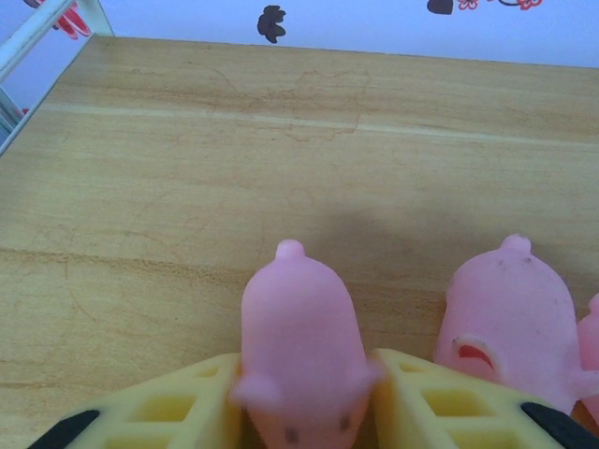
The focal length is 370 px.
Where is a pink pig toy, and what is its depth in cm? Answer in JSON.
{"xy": [304, 385], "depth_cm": 7.1}
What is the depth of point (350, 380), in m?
0.072
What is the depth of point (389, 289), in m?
0.113
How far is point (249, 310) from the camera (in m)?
0.082
